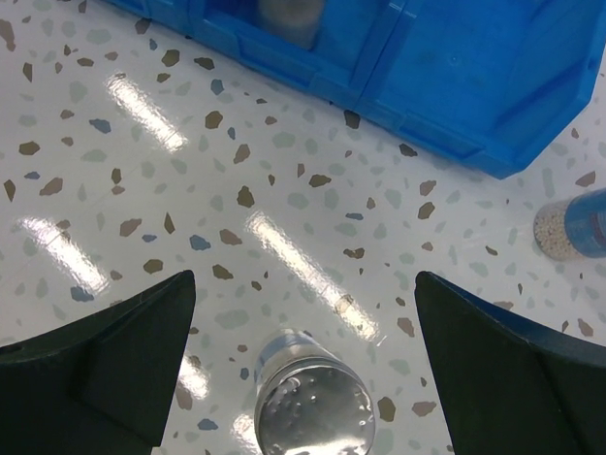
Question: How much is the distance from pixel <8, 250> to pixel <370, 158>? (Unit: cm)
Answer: 32.0 centimetres

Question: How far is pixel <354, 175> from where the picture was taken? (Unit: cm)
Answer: 35.8 centimetres

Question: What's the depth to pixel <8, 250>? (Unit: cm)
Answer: 31.0 centimetres

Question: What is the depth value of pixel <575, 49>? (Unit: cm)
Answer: 29.5 centimetres

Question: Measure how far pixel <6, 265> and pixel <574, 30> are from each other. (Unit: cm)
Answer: 50.0 centimetres

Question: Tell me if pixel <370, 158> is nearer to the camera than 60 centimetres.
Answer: yes

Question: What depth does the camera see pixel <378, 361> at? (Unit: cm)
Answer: 33.3 centimetres

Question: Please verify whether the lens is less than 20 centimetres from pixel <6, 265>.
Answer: no

